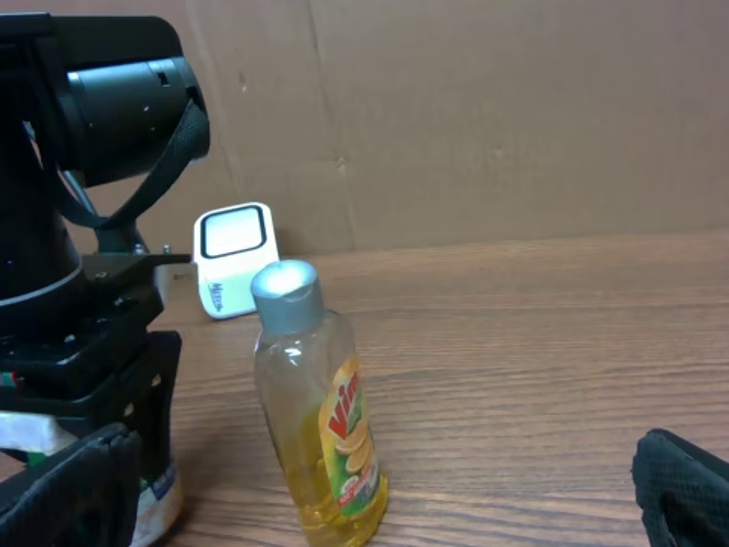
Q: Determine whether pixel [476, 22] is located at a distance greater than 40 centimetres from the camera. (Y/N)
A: Y
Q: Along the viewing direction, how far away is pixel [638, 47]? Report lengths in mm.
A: The depth is 482 millimetres.
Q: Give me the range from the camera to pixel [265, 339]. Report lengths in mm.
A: About 236 millimetres from the camera.
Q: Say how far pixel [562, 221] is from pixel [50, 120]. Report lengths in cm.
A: Around 52.4 centimetres.
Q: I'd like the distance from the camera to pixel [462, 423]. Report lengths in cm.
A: Around 34.5 centimetres.
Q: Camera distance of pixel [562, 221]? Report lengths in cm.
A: Pixel [562, 221] sits about 58.0 centimetres away.
